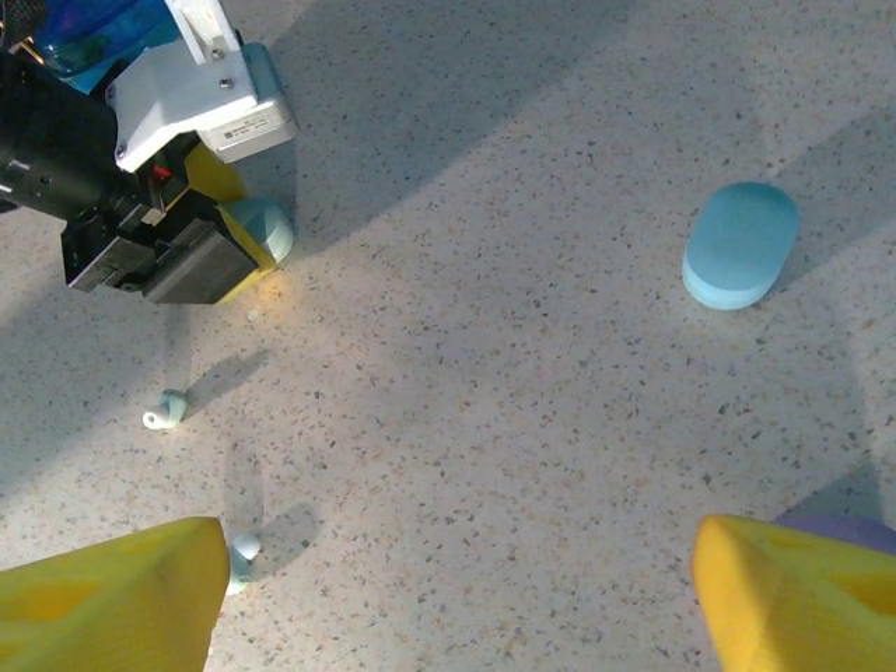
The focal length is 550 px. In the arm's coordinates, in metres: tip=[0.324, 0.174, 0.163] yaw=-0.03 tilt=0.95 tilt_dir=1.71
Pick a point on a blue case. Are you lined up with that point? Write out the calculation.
Blue case: at (742, 242)
Where the gripper would land if lowered vertically: (545, 588)
Offset right in the image ≈ 0.100 m
Offset up in the image ≈ 0.133 m
Image right, in the arm's axes = (cos(yaw), sin(yaw)) = (cos(-0.03), sin(-0.03)) = (1.000, -0.030)
Image up, in the arm's axes = (-sin(yaw), cos(yaw)) = (0.030, 1.000)
Move = offset right · image right + offset up · image up = 0.100 · (1.000, -0.030) + 0.133 · (0.030, 1.000) = (0.104, 0.130) m
Target = tip + move = (0.324, 0.174) + (0.104, 0.130) = (0.428, 0.304) m
Length of the move = √(0.104² + 0.130²) = 0.166 m
Lined up (within 0.02 m)? 0.166 ≥ 0.02, so no
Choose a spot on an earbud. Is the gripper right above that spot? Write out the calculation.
Earbud: at (165, 409)
Where the gripper would land if lowered vertically: (545, 588)
Offset right in the image ≈ -0.193 m
Offset up in the image ≈ 0.090 m
Image right, in the arm's axes = (cos(yaw), sin(yaw)) = (cos(-0.03), sin(-0.03)) = (1.000, -0.030)
Image up, in the arm's axes = (-sin(yaw), cos(yaw)) = (0.030, 1.000)
Move = offset right · image right + offset up · image up = -0.193 · (1.000, -0.030) + 0.090 · (0.030, 1.000) = (-0.190, 0.096) m
Target = tip + move = (0.324, 0.174) + (-0.190, 0.096) = (0.134, 0.270) m
Length of the move = √((-0.190)² + 0.096²) = 0.213 m
Lined up (within 0.02 m)? 0.213 ≥ 0.02, so no
